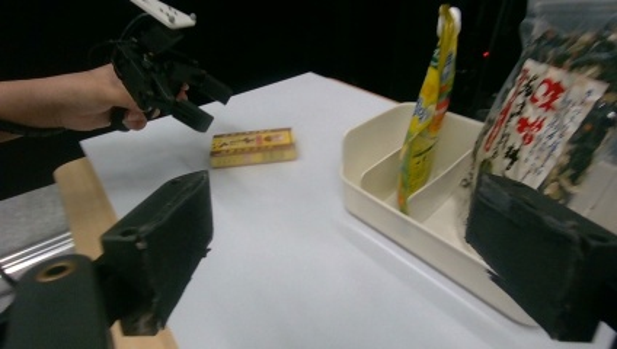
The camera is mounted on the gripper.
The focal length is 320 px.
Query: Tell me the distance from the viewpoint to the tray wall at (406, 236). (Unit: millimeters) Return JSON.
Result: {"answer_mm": 299}
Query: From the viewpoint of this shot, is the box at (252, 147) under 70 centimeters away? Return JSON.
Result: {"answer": true}
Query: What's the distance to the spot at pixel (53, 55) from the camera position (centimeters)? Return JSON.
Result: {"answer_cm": 95.2}
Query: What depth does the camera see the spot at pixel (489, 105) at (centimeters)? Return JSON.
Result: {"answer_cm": 195.4}
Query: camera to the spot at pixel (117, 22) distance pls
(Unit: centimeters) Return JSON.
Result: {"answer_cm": 100.6}
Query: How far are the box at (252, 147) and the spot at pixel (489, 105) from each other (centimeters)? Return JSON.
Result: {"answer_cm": 197.0}
